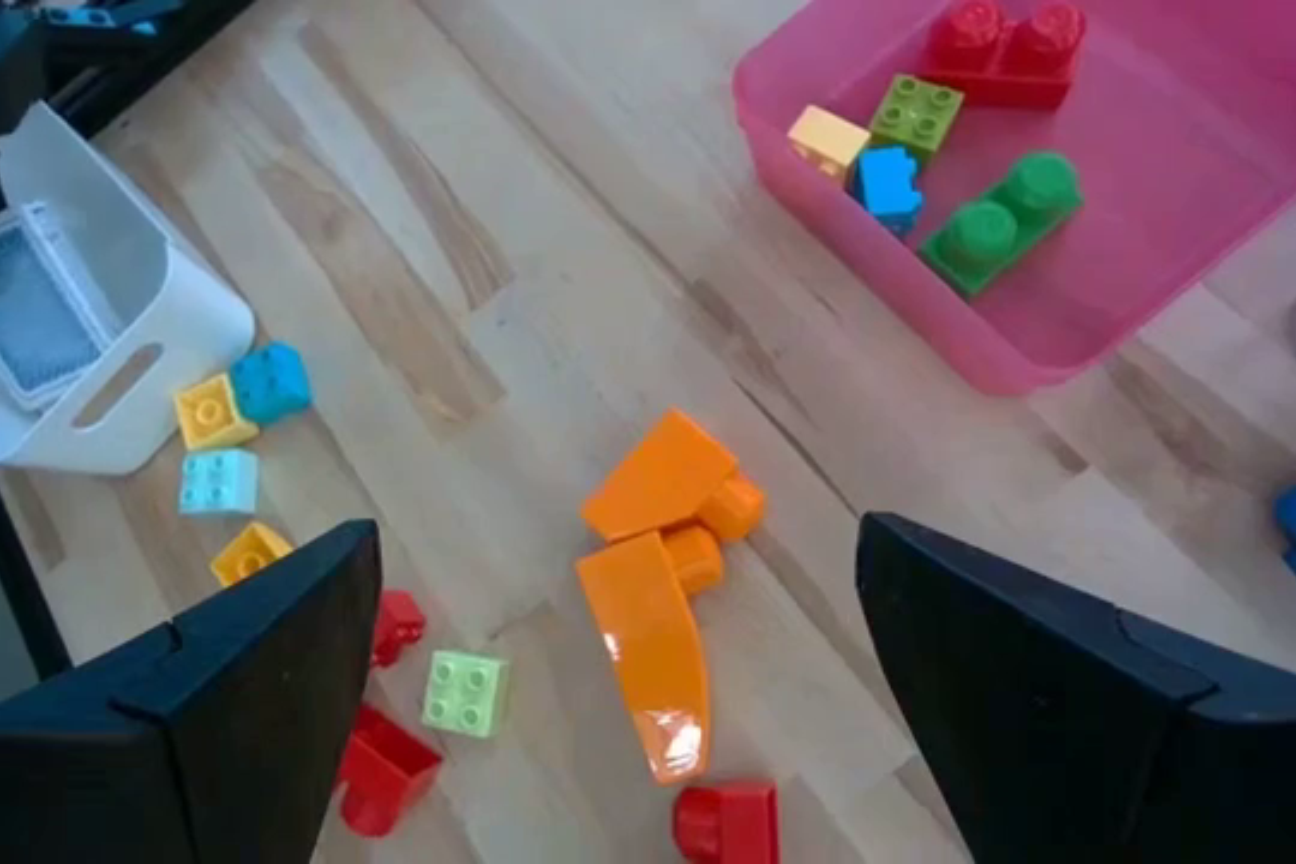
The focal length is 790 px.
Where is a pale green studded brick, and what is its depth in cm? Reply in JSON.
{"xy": [466, 675], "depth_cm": 34.1}
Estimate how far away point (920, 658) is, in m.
0.099
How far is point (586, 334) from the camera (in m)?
0.390
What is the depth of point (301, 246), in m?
0.446
